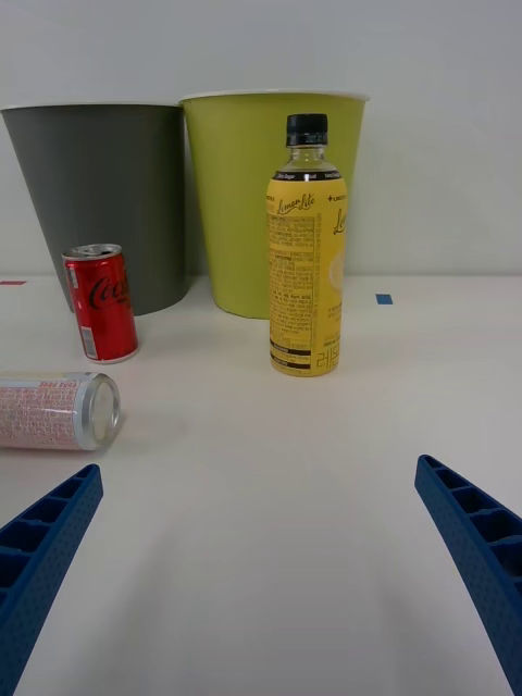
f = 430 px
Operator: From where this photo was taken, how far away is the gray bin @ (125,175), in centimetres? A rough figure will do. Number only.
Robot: 44
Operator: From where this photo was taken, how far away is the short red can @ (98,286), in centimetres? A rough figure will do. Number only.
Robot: 38
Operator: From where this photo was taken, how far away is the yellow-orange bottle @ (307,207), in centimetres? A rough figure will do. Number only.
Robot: 31
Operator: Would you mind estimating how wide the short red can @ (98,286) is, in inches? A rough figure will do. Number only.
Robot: 2
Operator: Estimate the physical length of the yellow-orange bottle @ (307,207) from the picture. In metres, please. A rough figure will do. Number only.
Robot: 0.20
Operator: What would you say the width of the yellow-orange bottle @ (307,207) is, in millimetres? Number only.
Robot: 58
